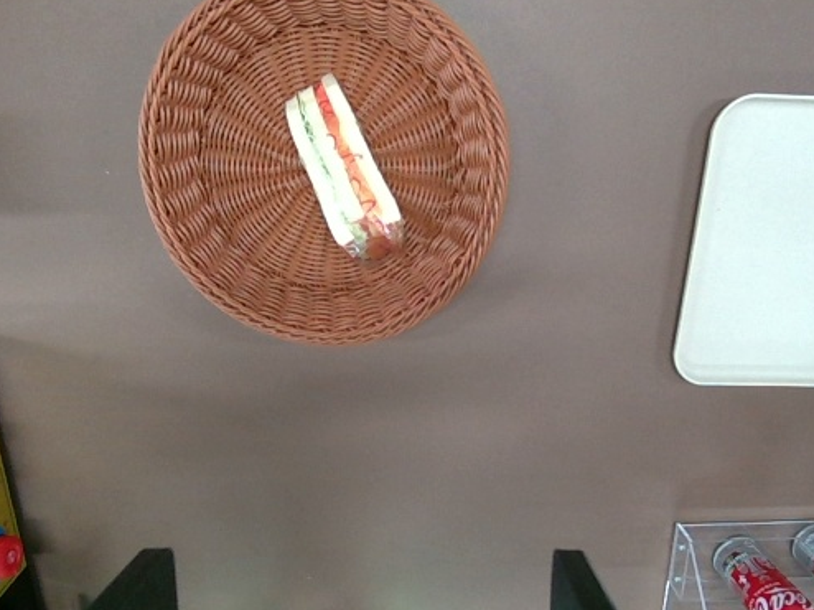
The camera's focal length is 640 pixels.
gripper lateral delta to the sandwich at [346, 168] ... 4 cm to the left
